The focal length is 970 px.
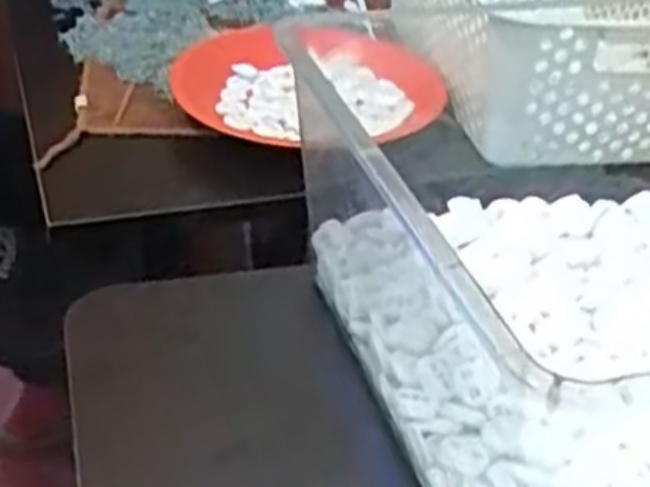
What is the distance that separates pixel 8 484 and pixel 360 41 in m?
0.942

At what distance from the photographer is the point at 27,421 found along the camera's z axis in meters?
1.433

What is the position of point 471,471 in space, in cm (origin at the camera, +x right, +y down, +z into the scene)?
(6.1, 9.5, 40.7)

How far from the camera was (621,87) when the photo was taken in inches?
25.33

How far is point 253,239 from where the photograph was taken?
0.780 m

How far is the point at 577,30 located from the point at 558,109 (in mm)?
57

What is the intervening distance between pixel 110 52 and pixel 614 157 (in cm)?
41.1

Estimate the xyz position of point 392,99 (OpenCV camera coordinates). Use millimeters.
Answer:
(51, -110, 737)

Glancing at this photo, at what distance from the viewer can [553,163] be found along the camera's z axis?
67.0 cm

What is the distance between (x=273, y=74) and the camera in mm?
743

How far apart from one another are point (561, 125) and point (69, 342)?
352mm

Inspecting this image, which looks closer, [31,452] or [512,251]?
[512,251]

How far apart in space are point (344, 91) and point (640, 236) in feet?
0.857

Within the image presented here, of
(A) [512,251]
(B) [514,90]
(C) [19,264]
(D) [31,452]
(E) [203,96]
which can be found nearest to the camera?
(A) [512,251]

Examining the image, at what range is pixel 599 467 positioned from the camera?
16.32 inches

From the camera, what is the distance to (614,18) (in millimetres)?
608

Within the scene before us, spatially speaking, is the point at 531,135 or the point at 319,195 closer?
the point at 319,195

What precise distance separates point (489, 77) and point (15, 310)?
0.503m

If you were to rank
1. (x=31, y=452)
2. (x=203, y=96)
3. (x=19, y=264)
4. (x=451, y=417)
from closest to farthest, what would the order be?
(x=451, y=417) < (x=203, y=96) < (x=19, y=264) < (x=31, y=452)

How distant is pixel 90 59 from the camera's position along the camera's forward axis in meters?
0.792

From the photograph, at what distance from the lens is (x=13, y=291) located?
2.955 ft

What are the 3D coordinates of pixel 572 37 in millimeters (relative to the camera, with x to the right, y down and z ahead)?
(155, -129, 608)

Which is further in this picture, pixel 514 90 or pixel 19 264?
pixel 19 264
